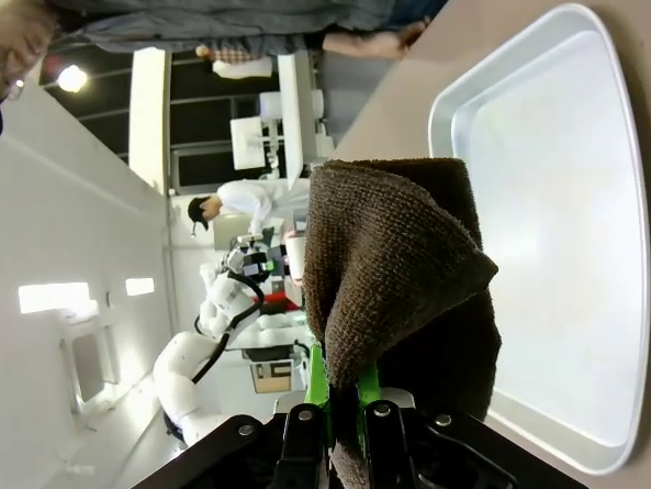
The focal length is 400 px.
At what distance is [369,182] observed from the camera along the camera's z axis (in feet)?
0.431

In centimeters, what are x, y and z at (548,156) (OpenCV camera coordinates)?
(19.2, -7.6, 30.4)

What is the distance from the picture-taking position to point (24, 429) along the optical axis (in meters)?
1.688

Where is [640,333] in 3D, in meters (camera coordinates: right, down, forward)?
(0.218, 0.061, 0.212)

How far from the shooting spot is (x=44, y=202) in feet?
7.803

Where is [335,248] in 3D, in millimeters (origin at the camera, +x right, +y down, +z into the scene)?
(3, 2, 140)

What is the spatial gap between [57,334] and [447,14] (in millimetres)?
2967

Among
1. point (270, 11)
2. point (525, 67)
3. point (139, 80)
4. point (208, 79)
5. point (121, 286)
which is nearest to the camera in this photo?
point (525, 67)

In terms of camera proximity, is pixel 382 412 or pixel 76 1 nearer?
pixel 382 412

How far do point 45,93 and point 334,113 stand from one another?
2976 mm

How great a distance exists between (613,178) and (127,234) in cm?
470.7

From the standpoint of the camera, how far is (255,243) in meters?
1.231

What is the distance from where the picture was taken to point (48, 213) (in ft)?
8.006

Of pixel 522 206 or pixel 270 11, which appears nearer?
pixel 522 206

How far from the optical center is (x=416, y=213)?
0.400 ft

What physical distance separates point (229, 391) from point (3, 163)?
462.1 centimetres

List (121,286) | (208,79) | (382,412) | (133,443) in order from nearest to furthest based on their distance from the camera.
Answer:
(382,412) → (133,443) → (121,286) → (208,79)

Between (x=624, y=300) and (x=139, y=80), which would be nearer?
(x=624, y=300)

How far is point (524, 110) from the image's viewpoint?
1.064 ft

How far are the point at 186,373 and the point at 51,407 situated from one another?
1.878 m

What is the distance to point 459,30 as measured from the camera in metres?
0.411

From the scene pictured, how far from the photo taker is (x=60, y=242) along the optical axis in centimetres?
259.9

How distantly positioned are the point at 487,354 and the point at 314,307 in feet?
0.253
